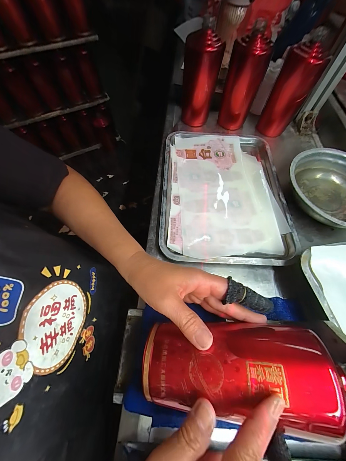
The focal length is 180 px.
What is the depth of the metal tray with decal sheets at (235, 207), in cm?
39.1
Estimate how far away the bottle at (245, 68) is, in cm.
44.0
